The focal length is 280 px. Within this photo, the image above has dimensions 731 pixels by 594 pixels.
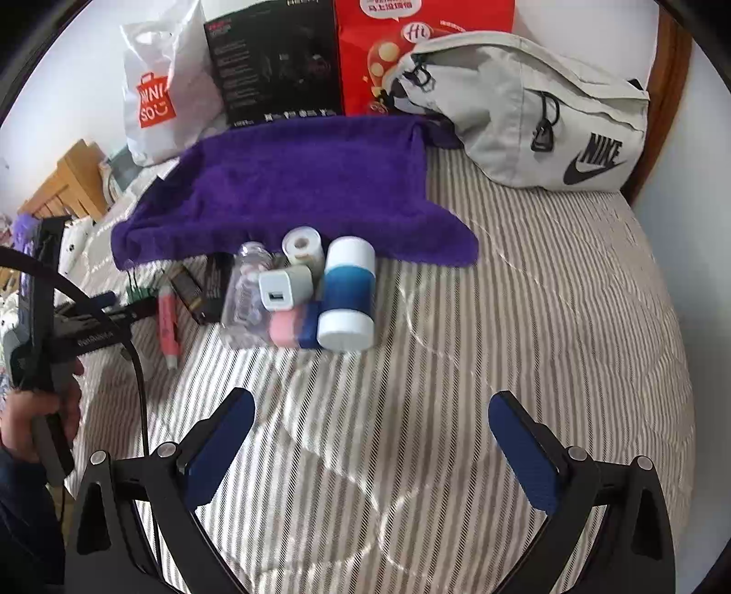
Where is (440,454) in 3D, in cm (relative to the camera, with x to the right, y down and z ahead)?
(4.3, 9.0, 15.4)

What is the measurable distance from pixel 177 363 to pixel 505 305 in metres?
0.269

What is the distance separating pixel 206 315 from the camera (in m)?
0.187

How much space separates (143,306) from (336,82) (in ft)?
1.256

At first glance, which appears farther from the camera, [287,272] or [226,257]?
[226,257]

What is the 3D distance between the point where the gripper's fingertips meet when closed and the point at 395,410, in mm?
51

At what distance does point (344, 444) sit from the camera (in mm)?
160

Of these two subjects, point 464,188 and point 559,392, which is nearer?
point 559,392

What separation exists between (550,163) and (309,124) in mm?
298

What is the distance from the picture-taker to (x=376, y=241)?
0.691ft

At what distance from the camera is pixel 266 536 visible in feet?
0.422

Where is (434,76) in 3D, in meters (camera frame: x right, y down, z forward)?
(0.067, -0.249, 0.217)

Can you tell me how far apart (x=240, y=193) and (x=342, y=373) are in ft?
0.792

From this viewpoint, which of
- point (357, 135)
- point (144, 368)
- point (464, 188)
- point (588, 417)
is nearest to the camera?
point (588, 417)

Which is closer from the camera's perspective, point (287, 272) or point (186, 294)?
point (287, 272)

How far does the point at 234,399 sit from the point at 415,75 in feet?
1.123

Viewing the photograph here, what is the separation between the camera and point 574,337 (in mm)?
187

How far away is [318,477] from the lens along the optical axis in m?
0.151

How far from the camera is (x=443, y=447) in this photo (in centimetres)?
15.7

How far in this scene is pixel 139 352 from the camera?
19.4 cm

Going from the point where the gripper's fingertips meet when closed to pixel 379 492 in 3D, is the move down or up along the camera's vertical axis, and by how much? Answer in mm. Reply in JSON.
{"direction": "down", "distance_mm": 74}

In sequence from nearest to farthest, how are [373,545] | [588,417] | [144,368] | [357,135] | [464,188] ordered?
[373,545] → [588,417] → [144,368] → [464,188] → [357,135]

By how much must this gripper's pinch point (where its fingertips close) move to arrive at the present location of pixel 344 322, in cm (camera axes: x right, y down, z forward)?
(-1.7, -2.9, 3.8)

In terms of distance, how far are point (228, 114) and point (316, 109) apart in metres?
0.166

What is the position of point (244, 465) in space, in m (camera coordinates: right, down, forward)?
(-0.084, 0.103, 0.152)

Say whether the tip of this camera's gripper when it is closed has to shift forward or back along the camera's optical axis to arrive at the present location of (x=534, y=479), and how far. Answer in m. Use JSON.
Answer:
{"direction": "back", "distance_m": 0.064}

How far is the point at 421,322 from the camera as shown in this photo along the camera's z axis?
19.9cm
